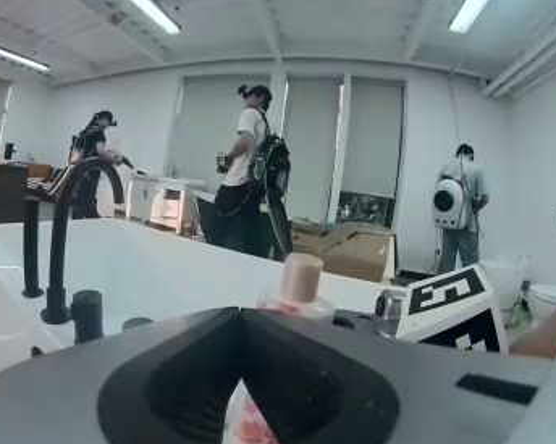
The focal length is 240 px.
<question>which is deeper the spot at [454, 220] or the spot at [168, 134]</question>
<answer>The spot at [168, 134]</answer>
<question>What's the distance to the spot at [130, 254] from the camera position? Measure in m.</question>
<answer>Roughly 1.02 metres</answer>
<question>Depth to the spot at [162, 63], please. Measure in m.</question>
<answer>Roughly 3.42 metres</answer>
